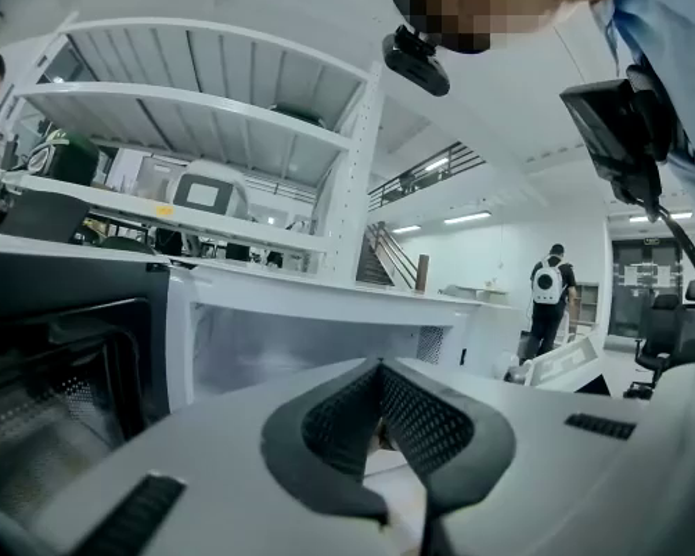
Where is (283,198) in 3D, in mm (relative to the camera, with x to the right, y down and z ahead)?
(-1916, -2278, 5765)

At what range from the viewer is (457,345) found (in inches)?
9.52

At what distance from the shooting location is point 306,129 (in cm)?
66.0

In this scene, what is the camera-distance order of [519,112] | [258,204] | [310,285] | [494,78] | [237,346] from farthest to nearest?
1. [258,204]
2. [519,112]
3. [494,78]
4. [237,346]
5. [310,285]

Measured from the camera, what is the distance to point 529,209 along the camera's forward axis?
9.357 ft

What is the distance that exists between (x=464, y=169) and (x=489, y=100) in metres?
1.828

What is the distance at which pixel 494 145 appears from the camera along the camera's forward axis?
1822 millimetres

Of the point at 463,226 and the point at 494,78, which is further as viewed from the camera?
the point at 463,226

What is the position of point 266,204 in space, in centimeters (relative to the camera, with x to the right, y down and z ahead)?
(-235.9, -207.3, 565.2)

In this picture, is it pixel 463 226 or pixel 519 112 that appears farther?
pixel 463 226

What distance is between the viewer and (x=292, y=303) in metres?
0.176

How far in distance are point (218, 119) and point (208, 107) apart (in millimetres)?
115

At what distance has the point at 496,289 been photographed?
10.787 ft

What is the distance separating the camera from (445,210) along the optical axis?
4.460 m

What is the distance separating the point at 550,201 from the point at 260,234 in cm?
438.9

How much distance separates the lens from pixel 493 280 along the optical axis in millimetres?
3472

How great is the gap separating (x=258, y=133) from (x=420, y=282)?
11.960ft
